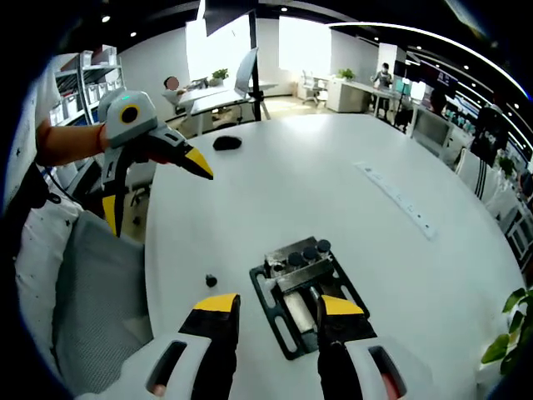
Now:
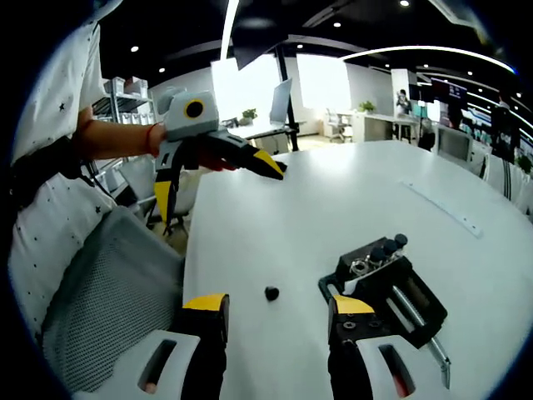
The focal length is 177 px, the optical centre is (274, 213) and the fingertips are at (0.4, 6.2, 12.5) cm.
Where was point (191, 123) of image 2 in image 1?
[129, 128]
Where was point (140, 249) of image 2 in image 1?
[107, 247]
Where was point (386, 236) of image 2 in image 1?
[315, 235]
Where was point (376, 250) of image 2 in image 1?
[294, 255]
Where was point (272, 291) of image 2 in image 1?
[211, 280]
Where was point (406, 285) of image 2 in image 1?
[328, 286]
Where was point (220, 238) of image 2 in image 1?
[172, 226]
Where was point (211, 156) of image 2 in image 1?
[152, 152]
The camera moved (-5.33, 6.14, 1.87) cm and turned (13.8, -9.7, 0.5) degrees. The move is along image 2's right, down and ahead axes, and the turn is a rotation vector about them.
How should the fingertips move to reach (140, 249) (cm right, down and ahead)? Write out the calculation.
Same point in image 1: (107, 247)
Lens distortion: too large to triangulate
Estimated depth ≈ 22.5 cm
Right of the camera ≈ -22.1 cm
Down from the camera ≈ 5.9 cm
Offset = (right, down, depth) - fingertips = (-22.1, 5.9, 22.5) - (0.4, 6.2, 12.5) = (-22.5, -0.3, 10.0) cm
Between the fingers? no
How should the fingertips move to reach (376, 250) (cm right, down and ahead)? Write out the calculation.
Same point in image 1: (294, 255)
Lens distortion: noticeable, but triangulation still works here
Corrected for the turn = (294, 255) rotated by (-13.8, 9.7, -0.5) degrees = (330, 306)
Disparity in y = 306 - 250 = 56 px
Pixels from centre = 306 - 213 = 93 px
Depth = (focal length * move down - pixels from centre * move ahead) / disparity = (177 * 6.14 - 93 * 1.87) / 56 = (1086.78 - 173.91) / 56 = 912.87 / 56 = 16.3 cm
Right of the camera ≈ 10.7 cm
Down from the camera ≈ 4.0 cm
Offset = (right, down, depth) - fingertips = (10.7, 4.0, 16.3) - (0.4, 6.2, 12.5) = (10.3, -2.2, 3.8) cm
Between the fingers? no
